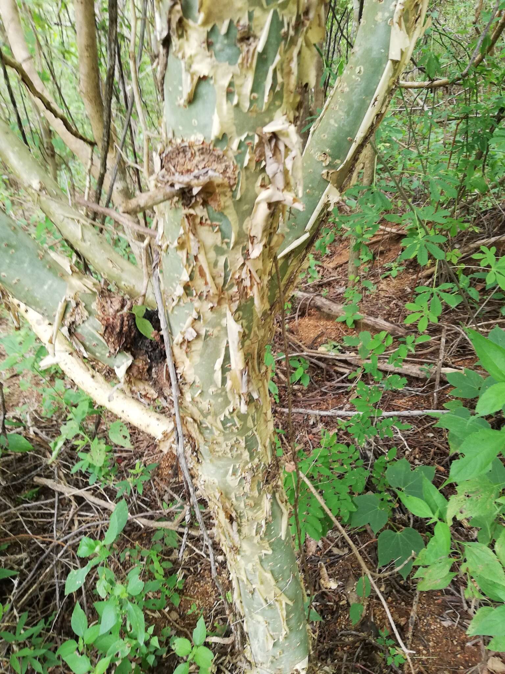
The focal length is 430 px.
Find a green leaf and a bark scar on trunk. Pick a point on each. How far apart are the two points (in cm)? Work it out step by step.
Green leaf: at (398, 548), depth ≈ 86.8 cm
Bark scar on trunk: at (133, 340), depth ≈ 60.5 cm
Difference in the image plane ≈ 62.3 cm
Depth difference = 86.8 - 60.5 = 26.3 cm
Straight-line distance = √(difference in the image plane² + depth difference²) = √(62.3² + 26.3²) = 67.6 cm
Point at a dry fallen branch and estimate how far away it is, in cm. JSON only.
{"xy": [355, 412], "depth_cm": 130.3}
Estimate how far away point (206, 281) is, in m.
0.495
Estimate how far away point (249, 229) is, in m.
0.482
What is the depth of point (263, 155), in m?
0.452
